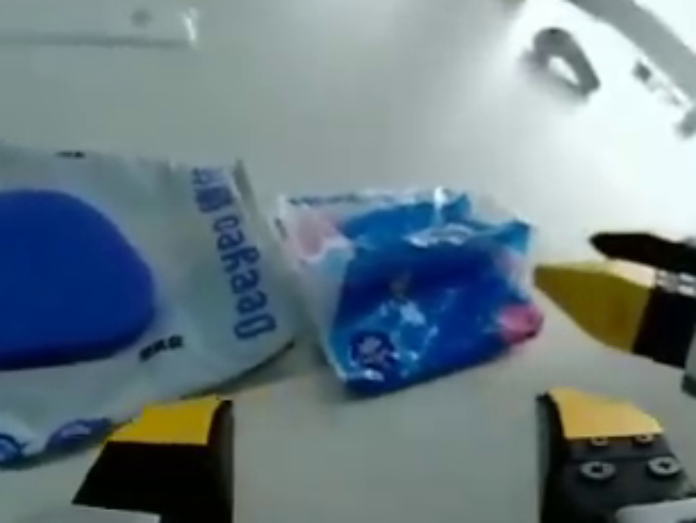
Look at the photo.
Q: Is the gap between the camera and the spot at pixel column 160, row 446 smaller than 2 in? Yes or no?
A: no
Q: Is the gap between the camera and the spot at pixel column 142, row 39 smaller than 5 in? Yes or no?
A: no
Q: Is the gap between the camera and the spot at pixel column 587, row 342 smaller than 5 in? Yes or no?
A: no
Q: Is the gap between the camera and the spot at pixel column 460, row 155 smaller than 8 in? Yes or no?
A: no
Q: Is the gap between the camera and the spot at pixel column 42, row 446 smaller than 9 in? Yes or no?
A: yes
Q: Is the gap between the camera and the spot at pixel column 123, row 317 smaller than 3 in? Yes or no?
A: no
